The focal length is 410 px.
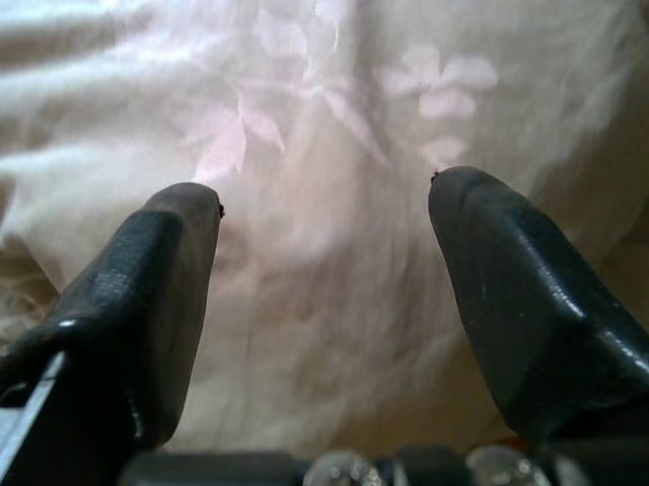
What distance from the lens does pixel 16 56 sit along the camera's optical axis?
171 mm

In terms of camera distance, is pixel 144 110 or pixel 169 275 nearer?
pixel 169 275

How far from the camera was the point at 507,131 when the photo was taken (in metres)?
0.16

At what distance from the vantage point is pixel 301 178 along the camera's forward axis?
15.8 cm

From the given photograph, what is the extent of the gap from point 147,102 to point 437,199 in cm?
12.6

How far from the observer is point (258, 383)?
6.11 inches

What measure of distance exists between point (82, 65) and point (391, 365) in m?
0.17

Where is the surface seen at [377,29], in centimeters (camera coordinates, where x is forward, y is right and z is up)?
(16.6, 2.2, 8.4)

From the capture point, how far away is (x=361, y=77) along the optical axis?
0.16 meters

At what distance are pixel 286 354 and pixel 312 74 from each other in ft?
0.37

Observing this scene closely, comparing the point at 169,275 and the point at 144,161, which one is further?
the point at 144,161

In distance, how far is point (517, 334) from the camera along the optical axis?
0.07m

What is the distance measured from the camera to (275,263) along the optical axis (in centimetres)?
15.3

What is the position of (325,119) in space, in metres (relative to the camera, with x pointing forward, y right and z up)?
(0.162, 0.000, 0.046)

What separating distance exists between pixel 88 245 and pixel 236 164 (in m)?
0.06

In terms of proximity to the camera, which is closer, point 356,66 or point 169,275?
point 169,275

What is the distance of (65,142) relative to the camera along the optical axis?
6.43 inches

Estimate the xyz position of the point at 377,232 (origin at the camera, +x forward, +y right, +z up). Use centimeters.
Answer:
(15.4, 2.0, 0.2)

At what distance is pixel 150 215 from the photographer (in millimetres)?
71

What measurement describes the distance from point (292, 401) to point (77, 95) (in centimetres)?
15.0

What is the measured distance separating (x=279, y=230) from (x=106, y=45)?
10.9 cm
